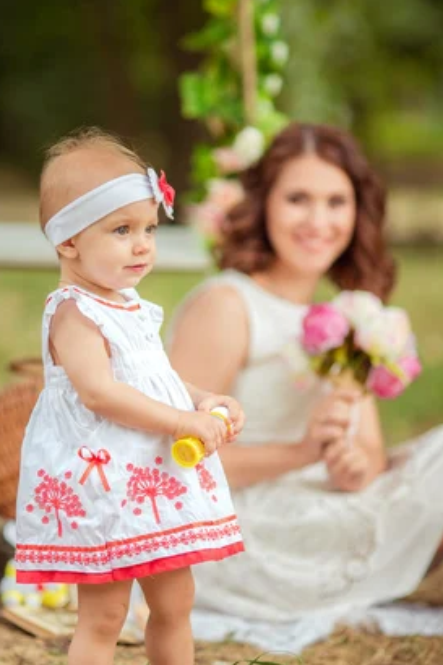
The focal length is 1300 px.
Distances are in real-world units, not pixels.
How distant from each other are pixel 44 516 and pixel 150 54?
17191mm

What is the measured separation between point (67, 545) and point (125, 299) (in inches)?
19.4

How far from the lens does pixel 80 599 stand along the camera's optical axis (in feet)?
8.10

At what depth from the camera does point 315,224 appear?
12.3ft

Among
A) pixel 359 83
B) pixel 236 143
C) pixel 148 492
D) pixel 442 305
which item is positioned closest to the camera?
pixel 148 492

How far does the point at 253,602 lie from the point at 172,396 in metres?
1.40

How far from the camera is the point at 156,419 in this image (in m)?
2.37

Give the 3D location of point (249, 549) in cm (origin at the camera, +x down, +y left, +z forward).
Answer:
(62, -8, 369)

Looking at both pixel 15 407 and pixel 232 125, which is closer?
pixel 15 407

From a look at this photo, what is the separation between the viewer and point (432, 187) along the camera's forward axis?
2579 centimetres

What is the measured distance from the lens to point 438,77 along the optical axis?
17276mm

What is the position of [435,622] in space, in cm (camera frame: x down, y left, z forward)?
(84, -62, 379)

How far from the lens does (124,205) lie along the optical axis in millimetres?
2417

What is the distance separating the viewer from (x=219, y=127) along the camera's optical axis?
4480 mm

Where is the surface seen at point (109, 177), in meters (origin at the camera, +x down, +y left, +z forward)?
(-0.29, 0.21, 2.43)

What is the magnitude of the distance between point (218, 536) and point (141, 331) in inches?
16.4

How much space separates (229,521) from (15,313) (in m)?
7.17

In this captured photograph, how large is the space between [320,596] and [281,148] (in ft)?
4.32

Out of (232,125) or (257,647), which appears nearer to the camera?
(257,647)

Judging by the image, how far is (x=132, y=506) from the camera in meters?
2.39

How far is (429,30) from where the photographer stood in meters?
16.0

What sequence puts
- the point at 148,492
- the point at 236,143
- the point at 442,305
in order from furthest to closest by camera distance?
the point at 442,305
the point at 236,143
the point at 148,492
